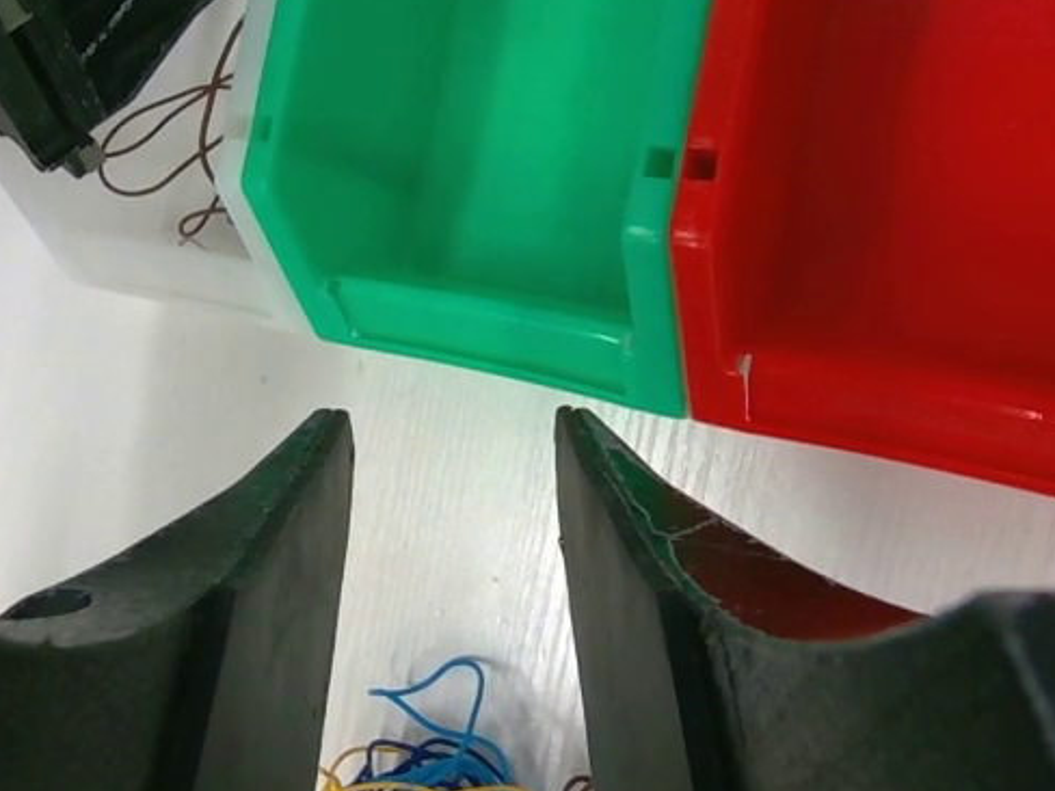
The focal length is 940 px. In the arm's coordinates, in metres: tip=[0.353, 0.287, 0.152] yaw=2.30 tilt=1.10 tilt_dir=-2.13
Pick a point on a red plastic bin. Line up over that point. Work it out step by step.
Red plastic bin: pixel (1025, 219)
Going straight down, the gripper lands at: (685, 436)
Offset right in the image ≈ 0.090 m
Offset up in the image ≈ 0.054 m
Image right, in the arm's axes = (cos(yaw), sin(yaw)) = (cos(2.30), sin(2.30)) = (-0.666, 0.746)
Image up, in the arm's axes = (-sin(yaw), cos(yaw)) = (-0.746, -0.666)
Move = offset right · image right + offset up · image up = 0.090 · (-0.666, 0.746) + 0.054 · (-0.746, -0.666) = (-0.100, 0.031) m
Target = tip + move = (0.353, 0.287) + (-0.100, 0.031) = (0.253, 0.318) m
Length of the move = √((-0.100)² + 0.031²) = 0.105 m
Already lined up (within 0.02 m)? 0.105 ≥ 0.02, so no
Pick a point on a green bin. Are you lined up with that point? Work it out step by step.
Green bin: pixel (478, 83)
Going straight down, the gripper lands at: (685, 436)
Offset right in the image ≈ -0.064 m
Offset up in the image ≈ 0.119 m
Image right, in the arm's axes = (cos(yaw), sin(yaw)) = (cos(2.30), sin(2.30)) = (-0.666, 0.746)
Image up, in the arm's axes = (-sin(yaw), cos(yaw)) = (-0.746, -0.666)
Move = offset right · image right + offset up · image up = -0.064 · (-0.666, 0.746) + 0.119 · (-0.746, -0.666) = (-0.046, -0.127) m
Target = tip + move = (0.353, 0.287) + (-0.046, -0.127) = (0.307, 0.160) m
Length of the move = √((-0.046)² + (-0.127)²) = 0.135 m
Lined up (within 0.02 m)? 0.135 ≥ 0.02, so no
